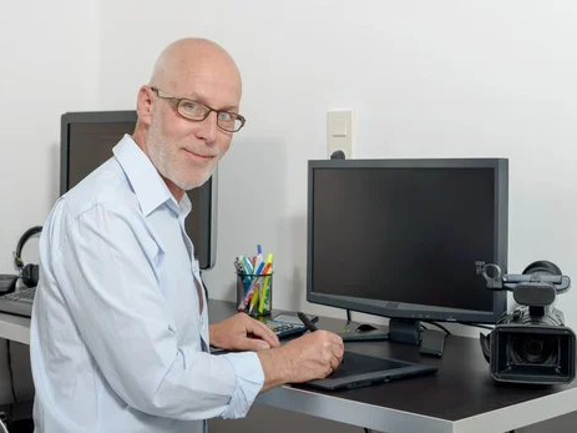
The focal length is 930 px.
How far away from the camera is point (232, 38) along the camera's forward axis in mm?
2860

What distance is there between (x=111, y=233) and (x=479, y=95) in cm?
115

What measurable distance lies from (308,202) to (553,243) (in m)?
0.60

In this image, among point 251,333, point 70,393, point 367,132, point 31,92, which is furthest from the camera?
point 31,92

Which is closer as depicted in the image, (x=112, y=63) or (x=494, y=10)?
(x=494, y=10)

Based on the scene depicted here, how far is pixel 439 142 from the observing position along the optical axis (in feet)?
7.77

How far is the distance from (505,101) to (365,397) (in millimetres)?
914

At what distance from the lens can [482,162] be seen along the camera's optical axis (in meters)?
2.00

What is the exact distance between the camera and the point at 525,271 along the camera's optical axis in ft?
6.62

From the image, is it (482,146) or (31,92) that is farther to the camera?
(31,92)

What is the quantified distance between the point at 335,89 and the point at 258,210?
0.45m

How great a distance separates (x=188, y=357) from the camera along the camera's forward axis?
5.00 feet

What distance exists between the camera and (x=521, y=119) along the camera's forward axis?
2.21 m

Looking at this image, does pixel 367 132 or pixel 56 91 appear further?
pixel 56 91

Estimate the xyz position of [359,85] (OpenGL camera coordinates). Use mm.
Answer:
(194, 357, -2540)

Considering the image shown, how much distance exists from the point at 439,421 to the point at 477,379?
12.9 inches

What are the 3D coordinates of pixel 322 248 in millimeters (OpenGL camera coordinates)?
(83, -80, -2309)

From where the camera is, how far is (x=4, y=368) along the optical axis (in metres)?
3.04

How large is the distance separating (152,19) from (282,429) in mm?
1402

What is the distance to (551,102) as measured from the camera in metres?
2.16

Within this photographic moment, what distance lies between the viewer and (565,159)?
2.13 m

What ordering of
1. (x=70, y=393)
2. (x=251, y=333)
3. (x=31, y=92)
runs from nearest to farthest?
(x=70, y=393) < (x=251, y=333) < (x=31, y=92)

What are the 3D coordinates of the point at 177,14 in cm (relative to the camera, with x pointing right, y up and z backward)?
(-36, 66, -302)
